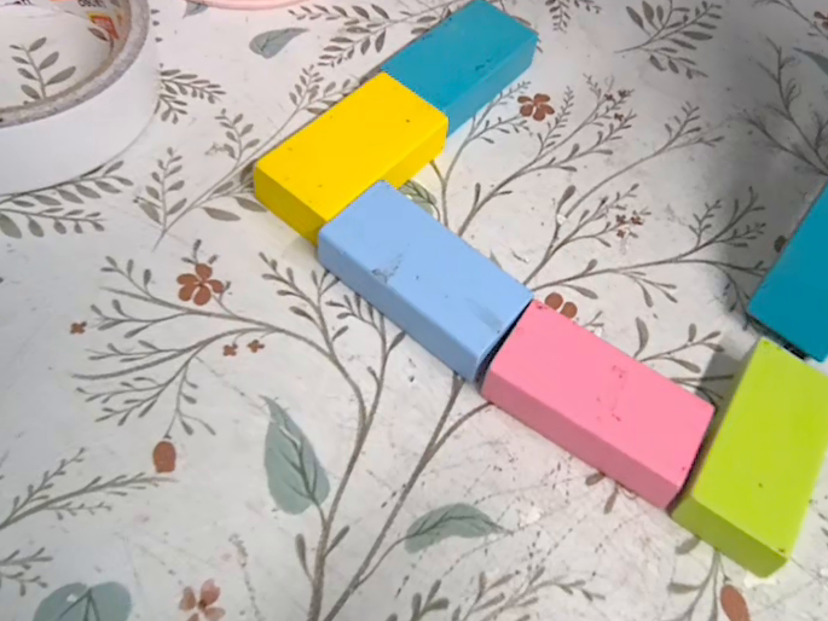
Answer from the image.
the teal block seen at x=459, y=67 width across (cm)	3.4
